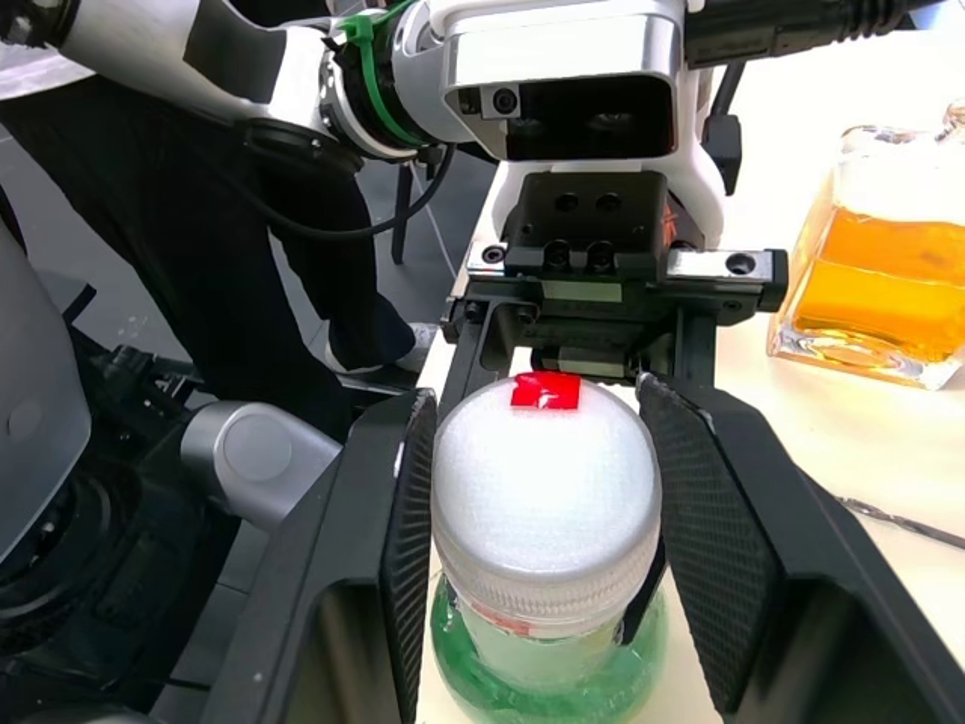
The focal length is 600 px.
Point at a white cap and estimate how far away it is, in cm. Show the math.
Position in the image: (545, 490)
Endpoints: (546, 373), (546, 637)
Span in pixels = 637 - 373 = 264 px
Real span ≈ 4.2 cm
Depth = focal length × real span / span in pixels = 600 × 4.2 / 264 = 9.5 cm
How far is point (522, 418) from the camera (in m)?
0.098
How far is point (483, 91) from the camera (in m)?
0.104
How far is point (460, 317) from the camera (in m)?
0.154
